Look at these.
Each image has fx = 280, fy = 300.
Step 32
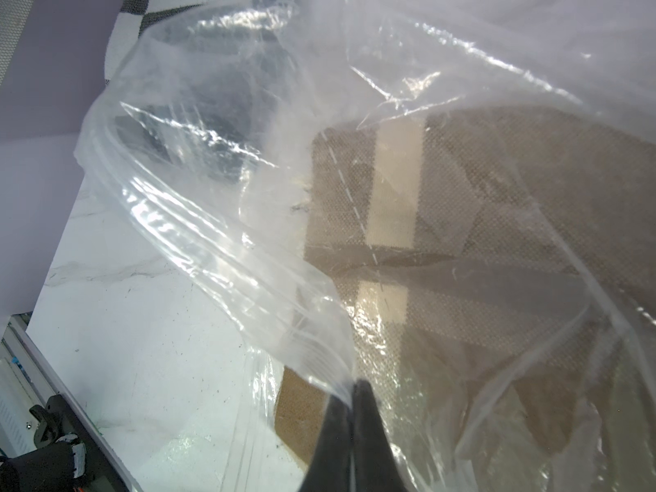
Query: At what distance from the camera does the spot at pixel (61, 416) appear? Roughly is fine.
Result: roughly 0.43 m
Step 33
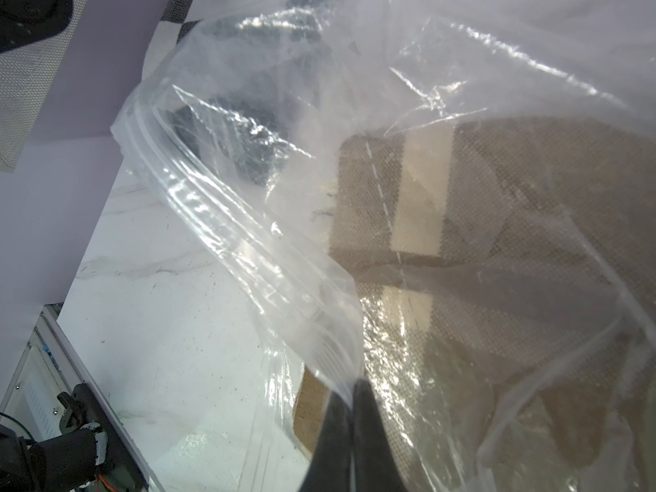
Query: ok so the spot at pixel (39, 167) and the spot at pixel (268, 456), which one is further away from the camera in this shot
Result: the spot at pixel (39, 167)
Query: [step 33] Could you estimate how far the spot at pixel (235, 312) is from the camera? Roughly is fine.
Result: roughly 0.34 m
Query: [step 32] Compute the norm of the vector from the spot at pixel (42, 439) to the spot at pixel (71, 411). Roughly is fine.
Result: roughly 0.05 m
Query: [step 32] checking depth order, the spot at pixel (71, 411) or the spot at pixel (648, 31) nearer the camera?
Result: the spot at pixel (648, 31)
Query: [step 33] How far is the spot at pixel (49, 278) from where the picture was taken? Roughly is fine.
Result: roughly 0.56 m
